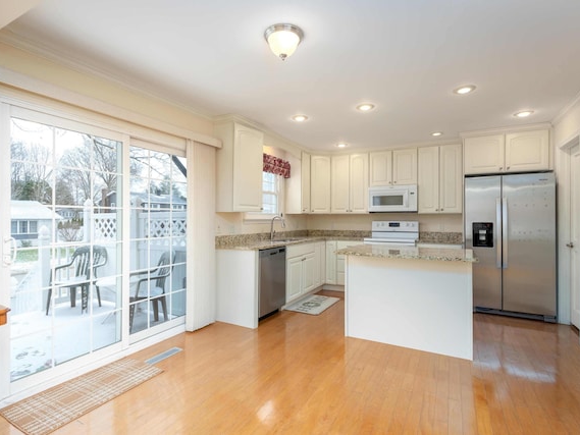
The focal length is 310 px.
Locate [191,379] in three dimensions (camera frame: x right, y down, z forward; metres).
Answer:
(-0.76, 1.25, 2.39)

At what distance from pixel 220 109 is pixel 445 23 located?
91.0 inches

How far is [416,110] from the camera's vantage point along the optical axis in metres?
3.42

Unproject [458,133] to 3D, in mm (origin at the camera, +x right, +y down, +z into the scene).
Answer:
(2361, -1174, 4339)

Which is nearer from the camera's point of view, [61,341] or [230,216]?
[61,341]

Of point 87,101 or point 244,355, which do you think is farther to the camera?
point 244,355

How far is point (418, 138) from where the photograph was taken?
457cm

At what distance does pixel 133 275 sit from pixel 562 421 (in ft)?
11.1

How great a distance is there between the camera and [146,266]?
3.05 metres

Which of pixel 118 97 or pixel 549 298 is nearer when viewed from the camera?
pixel 118 97

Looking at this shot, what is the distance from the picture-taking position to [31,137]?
2194mm

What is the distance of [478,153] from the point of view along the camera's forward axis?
13.8ft

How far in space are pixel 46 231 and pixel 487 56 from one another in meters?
3.47

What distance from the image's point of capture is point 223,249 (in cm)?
371

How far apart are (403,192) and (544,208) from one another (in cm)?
177

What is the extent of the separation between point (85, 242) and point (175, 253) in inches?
37.9

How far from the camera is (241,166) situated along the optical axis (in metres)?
3.68

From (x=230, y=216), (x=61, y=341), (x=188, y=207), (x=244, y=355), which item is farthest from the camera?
(x=230, y=216)

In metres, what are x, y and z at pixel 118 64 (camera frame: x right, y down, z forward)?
(-1.35, -1.20, 2.43)

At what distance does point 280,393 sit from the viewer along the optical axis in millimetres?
2200

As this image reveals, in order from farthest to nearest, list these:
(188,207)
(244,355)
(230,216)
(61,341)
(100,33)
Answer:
(230,216) > (188,207) > (244,355) > (61,341) > (100,33)

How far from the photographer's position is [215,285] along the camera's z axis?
147 inches

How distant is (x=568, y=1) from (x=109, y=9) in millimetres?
2553
